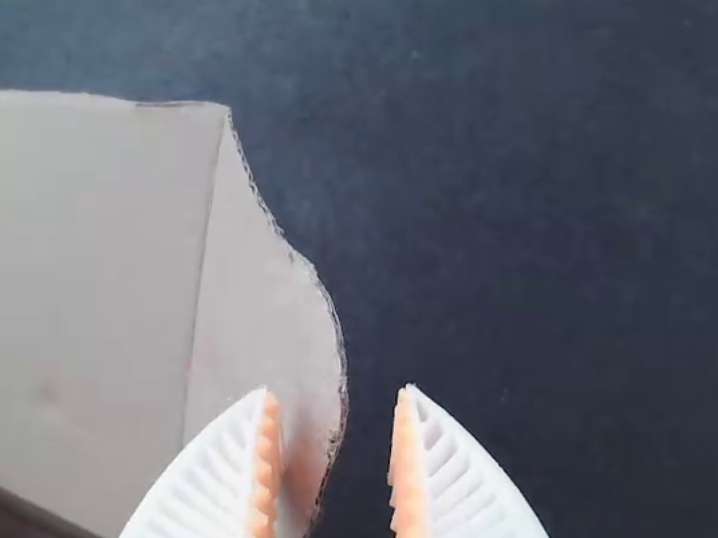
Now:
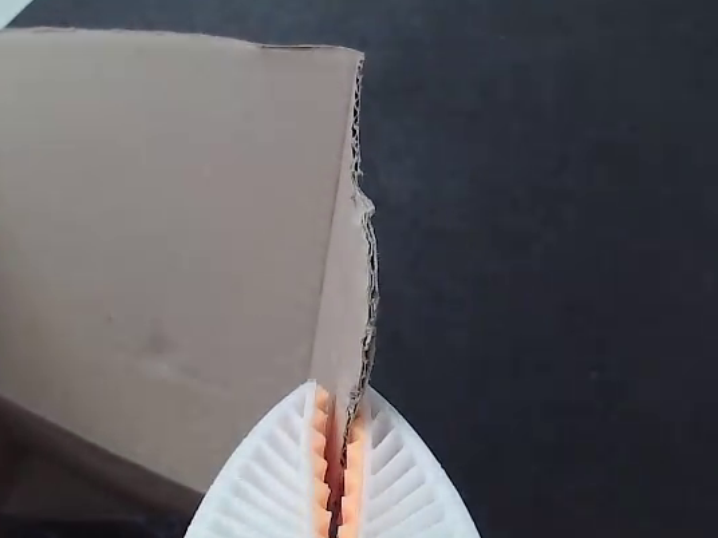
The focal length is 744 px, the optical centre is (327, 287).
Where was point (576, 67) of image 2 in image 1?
[492, 78]
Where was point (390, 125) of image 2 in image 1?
[300, 151]
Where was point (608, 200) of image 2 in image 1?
[525, 214]
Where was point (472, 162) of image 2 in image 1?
[382, 185]
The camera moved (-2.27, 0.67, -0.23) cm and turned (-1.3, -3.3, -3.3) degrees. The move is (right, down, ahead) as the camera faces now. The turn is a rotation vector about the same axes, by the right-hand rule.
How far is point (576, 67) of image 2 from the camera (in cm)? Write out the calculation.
Same point in image 1: (492, 78)
Lens distortion: too large to triangulate
Depth by eye ≈ 41.6 cm
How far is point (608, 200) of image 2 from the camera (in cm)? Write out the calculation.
Same point in image 1: (525, 214)
Lens distortion: too large to triangulate
Depth by eye ≈ 35.2 cm
